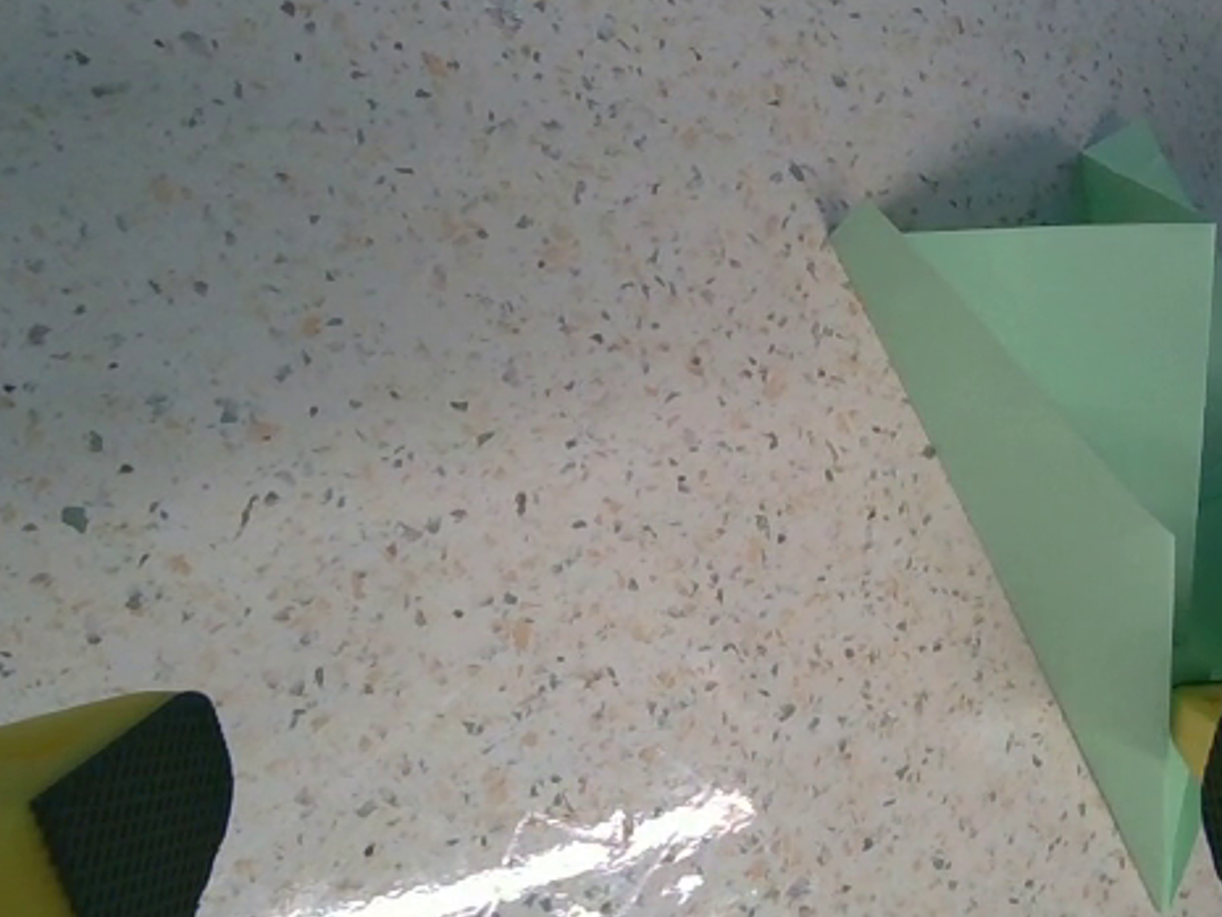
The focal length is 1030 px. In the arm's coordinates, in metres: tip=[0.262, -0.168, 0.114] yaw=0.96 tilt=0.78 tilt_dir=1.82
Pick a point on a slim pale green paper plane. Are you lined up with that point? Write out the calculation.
Slim pale green paper plane: at (1094, 377)
Where the gripper would land if lowered straight down: (397, 612)
Error right in the image ≈ 0.134 m
Error up in the image ≈ 0.044 m
Image right, in the arm's axes = (cos(yaw), sin(yaw)) = (cos(0.96), sin(0.96)) = (0.574, 0.819)
Image up, in the arm's axes = (-sin(yaw), cos(yaw)) = (-0.819, 0.574)
Move = error right × image right + error up × image up = 0.134 × (0.574, 0.819) + 0.044 × (-0.819, 0.574) = (0.041, 0.135) m
Goal = tip + move = (0.262, -0.168) + (0.041, 0.135) = (0.303, -0.033) m
Length of the move = √(0.041² + 0.135²) = 0.141 m
Lined up (within 0.02 m)? 0.141 ≥ 0.02, so no
